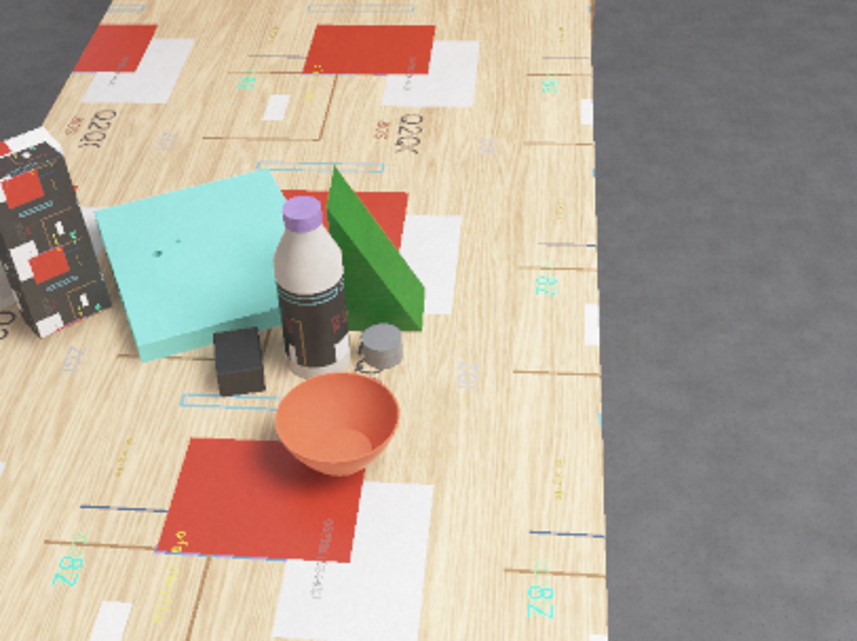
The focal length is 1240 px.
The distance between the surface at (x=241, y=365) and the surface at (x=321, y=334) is 7.2 centimeters.
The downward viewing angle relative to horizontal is 41 deg.
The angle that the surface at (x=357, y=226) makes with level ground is 62 deg.
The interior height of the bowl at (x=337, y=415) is 4.0 centimeters.
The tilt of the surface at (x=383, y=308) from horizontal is 90 deg.
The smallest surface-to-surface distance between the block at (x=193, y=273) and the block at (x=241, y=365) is 1.6 centimeters.
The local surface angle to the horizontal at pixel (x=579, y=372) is 0 deg.
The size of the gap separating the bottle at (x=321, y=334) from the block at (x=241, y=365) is 2.0 centimeters.
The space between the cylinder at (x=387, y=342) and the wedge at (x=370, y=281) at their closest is 1.4 centimeters.
